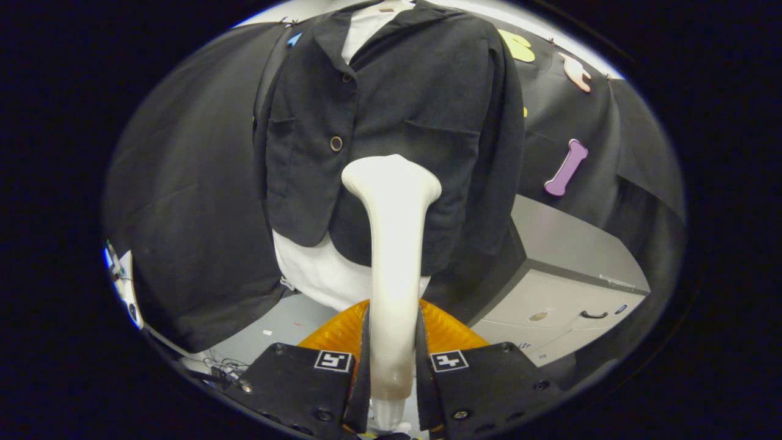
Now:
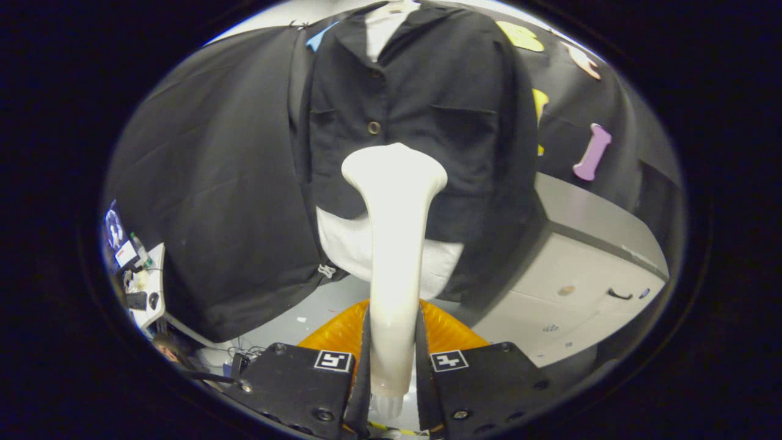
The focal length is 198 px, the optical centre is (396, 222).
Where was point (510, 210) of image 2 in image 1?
[482, 240]
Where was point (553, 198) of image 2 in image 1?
[529, 225]
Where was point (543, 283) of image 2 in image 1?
[515, 312]
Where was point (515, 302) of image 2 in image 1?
[485, 327]
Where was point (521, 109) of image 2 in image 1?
[505, 126]
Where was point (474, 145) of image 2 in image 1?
[450, 172]
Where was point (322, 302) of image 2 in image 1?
[286, 316]
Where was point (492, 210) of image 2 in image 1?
[463, 239]
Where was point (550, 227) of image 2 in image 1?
[527, 263]
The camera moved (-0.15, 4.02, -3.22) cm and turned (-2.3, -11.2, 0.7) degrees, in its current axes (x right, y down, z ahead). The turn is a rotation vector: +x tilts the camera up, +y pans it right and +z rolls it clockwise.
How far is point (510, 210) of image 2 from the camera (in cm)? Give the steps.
Same point in image 1: (482, 240)
Lens distortion: too large to triangulate
Estimated depth ≈ 27.9 cm
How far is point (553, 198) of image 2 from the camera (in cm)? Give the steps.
Same point in image 1: (529, 225)
Lens distortion: too large to triangulate
Estimated depth ≈ 25.9 cm
